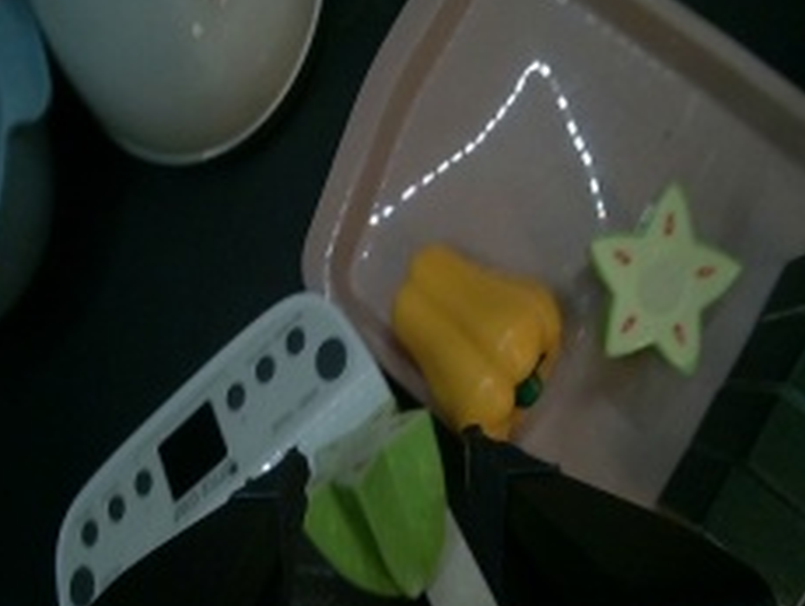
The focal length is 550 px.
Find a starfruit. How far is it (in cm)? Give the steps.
Position in the image: (659, 274)
Edge pixels: (603, 339), (714, 249)
Span in pixels = √((714 - 603)² + (339 - 249)²) = 143 px
True span ≈ 4.7 cm
Depth = focal length · true span / span in pixels = 550 · 4.7 / 143 = 18.1 cm
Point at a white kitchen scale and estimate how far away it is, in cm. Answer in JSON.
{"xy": [201, 457], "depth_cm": 21.1}
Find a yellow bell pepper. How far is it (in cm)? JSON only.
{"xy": [481, 338], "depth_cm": 18.7}
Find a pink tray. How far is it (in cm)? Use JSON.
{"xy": [512, 124], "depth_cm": 22.6}
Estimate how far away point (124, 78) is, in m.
0.20
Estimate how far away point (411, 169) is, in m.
0.23
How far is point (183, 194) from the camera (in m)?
0.25
